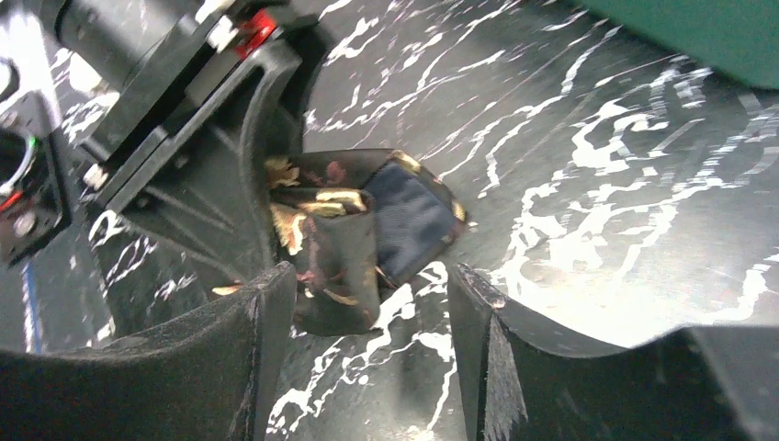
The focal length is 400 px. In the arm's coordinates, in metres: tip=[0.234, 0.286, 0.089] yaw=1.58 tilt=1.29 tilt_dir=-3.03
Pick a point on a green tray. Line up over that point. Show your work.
Green tray: pixel (720, 31)
Going straight down, the gripper lands at: (421, 308)
Error right in the picture ≈ 0.160 m
Error up in the picture ≈ 0.115 m
Picture right, in the arm's axes = (cos(yaw), sin(yaw)) = (cos(1.58), sin(1.58)) = (-0.009, 1.000)
Picture up, in the arm's axes = (-sin(yaw), cos(yaw)) = (-1.000, -0.009)
Move = error right × picture right + error up × picture up = 0.160 × (-0.009, 1.000) + 0.115 × (-1.000, -0.009) = (-0.116, 0.159) m
Goal = tip + move = (0.234, 0.286) + (-0.116, 0.159) = (0.118, 0.445) m
Length of the move = √((-0.116)² + 0.159²) = 0.197 m
Lined up before moving (within 0.02 m)? 0.197 ≥ 0.02, so no
